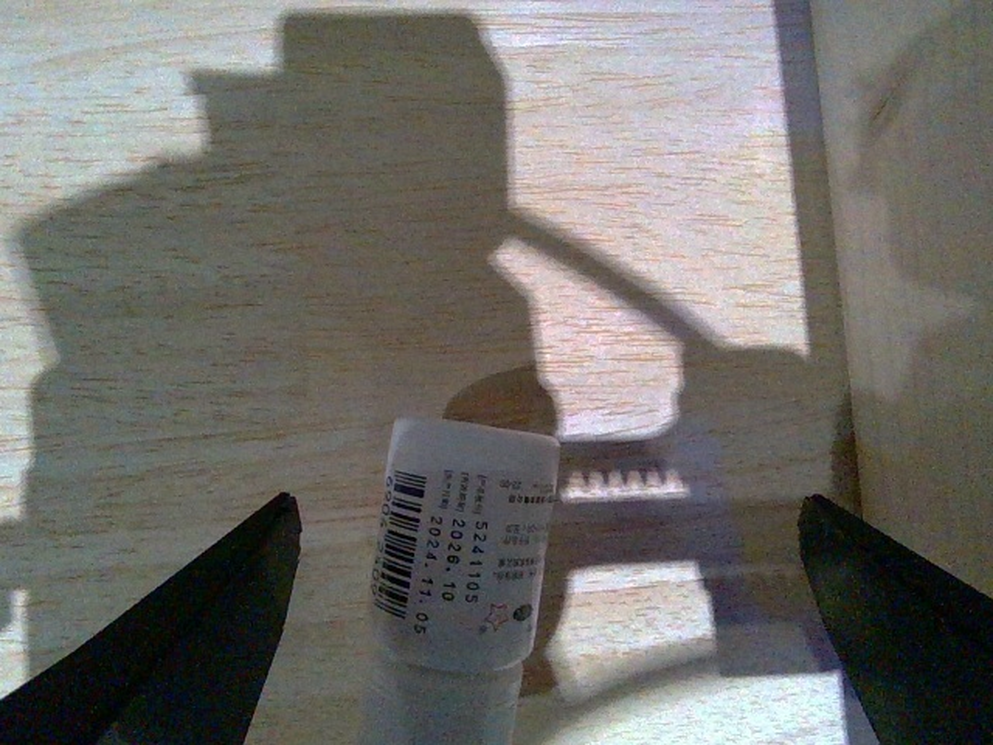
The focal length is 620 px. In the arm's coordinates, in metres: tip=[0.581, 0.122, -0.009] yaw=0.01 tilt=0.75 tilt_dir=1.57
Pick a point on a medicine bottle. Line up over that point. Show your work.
Medicine bottle: pixel (461, 544)
Where the gripper would land: (545, 518)
Gap right in the picture: about -0.013 m
Gap up in the picture: about -0.004 m
Picture right, in the arm's axes = (cos(yaw), sin(yaw)) = (cos(0.01), sin(0.01)) = (1.000, 0.010)
Picture up, in the arm's axes = (-sin(yaw), cos(yaw)) = (-0.010, 1.000)
Move = gap right * picture right + gap up * picture up = -0.013 * (1.000, 0.010) + (-0.004) * (-0.010, 1.000) = (-0.013, -0.004) m
Target = tip + move = (0.581, 0.122) + (-0.013, -0.004) = (0.568, 0.118) m
Length of the move = sqrt((-0.013)^2 + (-0.004)^2) = 0.014 m
Lined up to begin with (within 0.02 m)? 0.014 < 0.02, so yes
